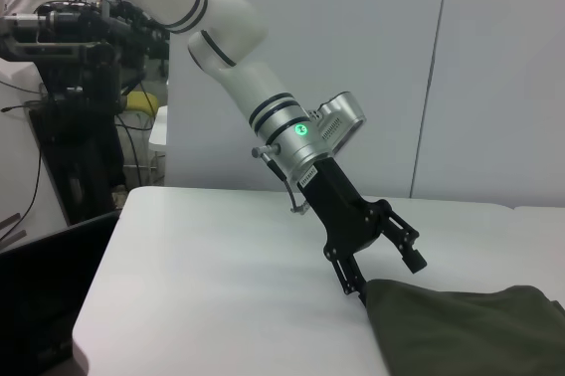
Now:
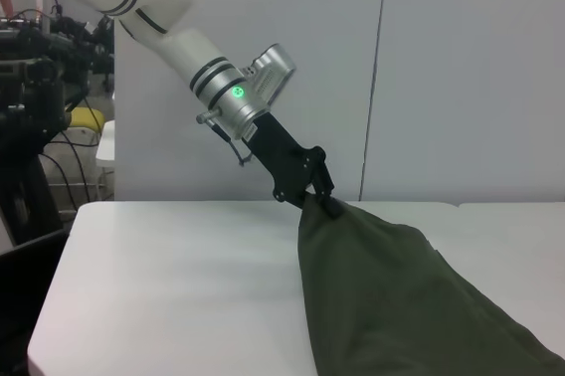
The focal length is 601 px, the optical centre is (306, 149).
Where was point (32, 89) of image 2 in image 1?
[90, 71]
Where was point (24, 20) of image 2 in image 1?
[85, 3]
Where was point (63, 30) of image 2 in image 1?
[122, 14]
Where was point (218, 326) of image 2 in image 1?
[261, 321]
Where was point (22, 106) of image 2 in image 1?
[80, 89]
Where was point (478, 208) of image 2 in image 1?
[536, 213]
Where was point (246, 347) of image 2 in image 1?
[288, 345]
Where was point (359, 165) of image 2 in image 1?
[411, 162]
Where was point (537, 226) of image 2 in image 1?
out of view
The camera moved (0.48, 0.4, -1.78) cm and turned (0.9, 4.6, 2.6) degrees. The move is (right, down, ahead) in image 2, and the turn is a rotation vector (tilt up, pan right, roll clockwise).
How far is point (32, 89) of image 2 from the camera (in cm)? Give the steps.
Match in image 1: (90, 71)
Lens distortion: small
Corrected for the turn = (90, 71) rotated by (-0.9, -4.6, -2.6) degrees = (31, 89)
Disparity in x = 31 - 32 = -1 px, too small to triangulate
Depth by eye ~ 157.9 cm
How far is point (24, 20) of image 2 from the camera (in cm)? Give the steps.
Match in image 1: (85, 3)
Lens distortion: small
Corrected for the turn = (85, 3) rotated by (-0.9, -4.6, -2.6) degrees = (23, 20)
Disparity in x = 23 - 24 = -1 px, too small to triangulate
Depth by eye ~ 164.4 cm
